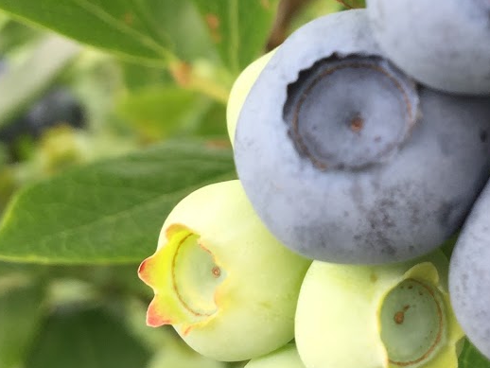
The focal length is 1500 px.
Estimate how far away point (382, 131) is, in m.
0.079
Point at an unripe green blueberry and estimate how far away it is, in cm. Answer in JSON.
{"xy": [223, 276], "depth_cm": 8.9}
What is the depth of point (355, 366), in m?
0.085
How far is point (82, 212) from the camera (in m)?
0.115
